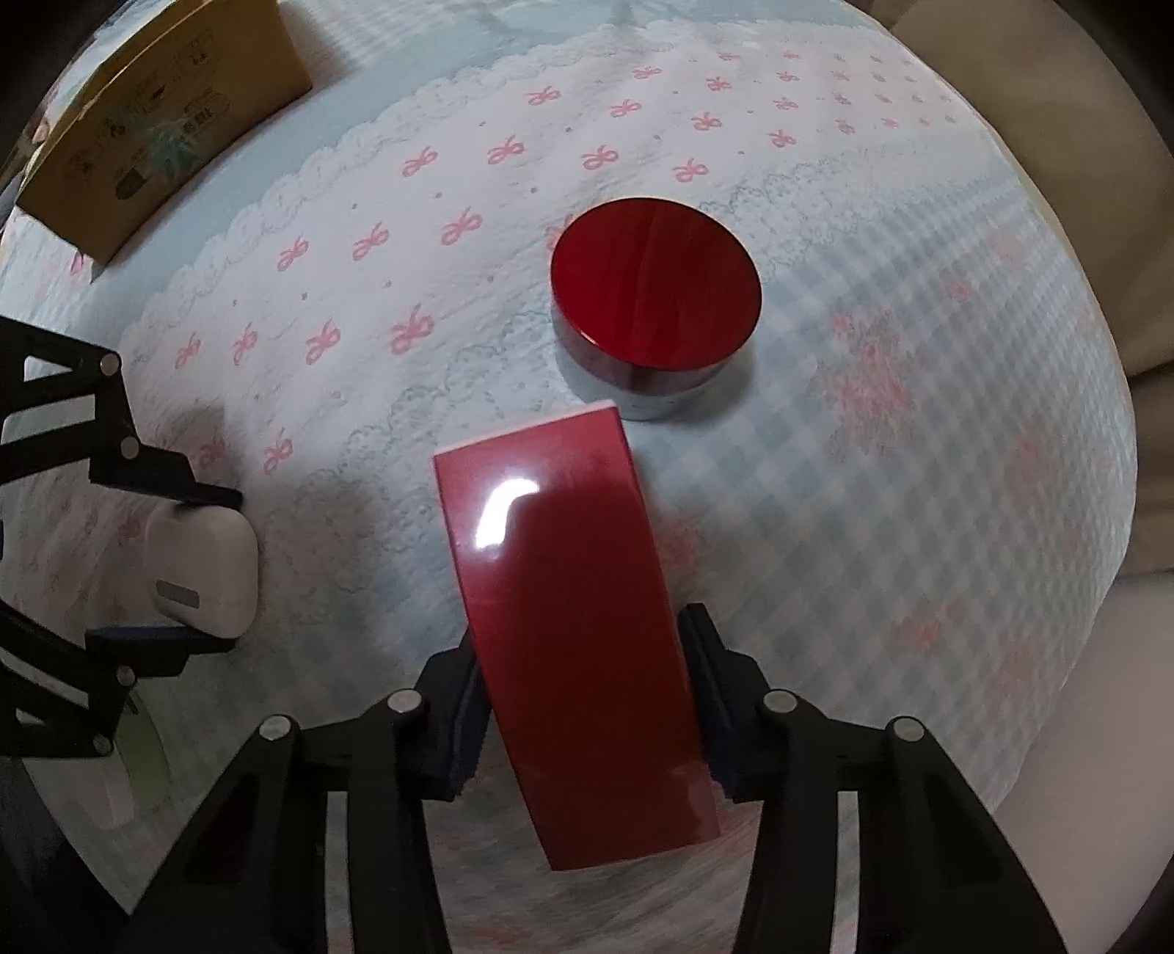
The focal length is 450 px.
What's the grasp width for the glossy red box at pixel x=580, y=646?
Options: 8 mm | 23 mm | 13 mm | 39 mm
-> 39 mm
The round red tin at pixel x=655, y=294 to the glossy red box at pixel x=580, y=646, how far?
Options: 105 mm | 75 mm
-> 75 mm
